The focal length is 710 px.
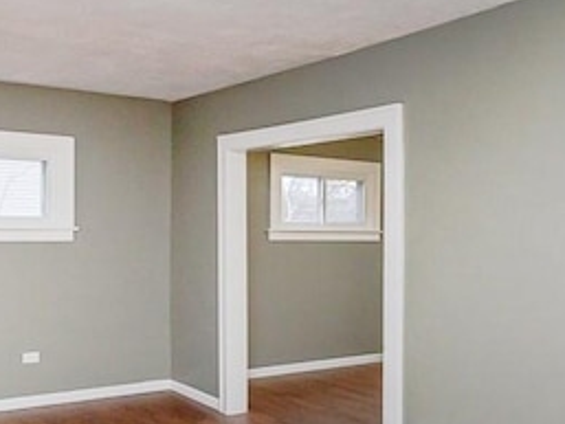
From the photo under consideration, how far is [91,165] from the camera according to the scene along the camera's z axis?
18.4 ft

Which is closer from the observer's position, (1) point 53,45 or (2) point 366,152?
(1) point 53,45

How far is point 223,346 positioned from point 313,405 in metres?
0.91

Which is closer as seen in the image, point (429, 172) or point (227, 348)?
point (429, 172)

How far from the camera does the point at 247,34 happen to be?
12.9ft

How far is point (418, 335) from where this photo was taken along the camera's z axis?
12.5 ft

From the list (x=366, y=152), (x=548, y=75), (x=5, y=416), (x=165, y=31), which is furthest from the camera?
(x=366, y=152)

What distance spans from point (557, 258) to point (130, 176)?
3.63m

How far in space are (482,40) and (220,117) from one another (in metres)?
2.40

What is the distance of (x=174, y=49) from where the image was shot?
167 inches

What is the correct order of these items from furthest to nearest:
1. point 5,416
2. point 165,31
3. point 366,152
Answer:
point 366,152
point 5,416
point 165,31

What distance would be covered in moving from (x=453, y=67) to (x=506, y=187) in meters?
0.70

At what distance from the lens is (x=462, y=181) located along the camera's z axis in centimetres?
365

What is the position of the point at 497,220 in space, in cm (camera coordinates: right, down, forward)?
(102, 5, 348)

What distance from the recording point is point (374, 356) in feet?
23.8

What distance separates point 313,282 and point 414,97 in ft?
10.7

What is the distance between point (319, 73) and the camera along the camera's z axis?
4.58 m

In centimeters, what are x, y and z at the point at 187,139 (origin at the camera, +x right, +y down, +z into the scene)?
(-79, -59, 587)

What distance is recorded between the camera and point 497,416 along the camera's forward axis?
3432 millimetres

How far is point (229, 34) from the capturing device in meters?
3.93

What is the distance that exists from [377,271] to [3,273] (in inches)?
146

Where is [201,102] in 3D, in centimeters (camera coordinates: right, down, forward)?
(-67, -88, 573)

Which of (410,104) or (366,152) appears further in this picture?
(366,152)
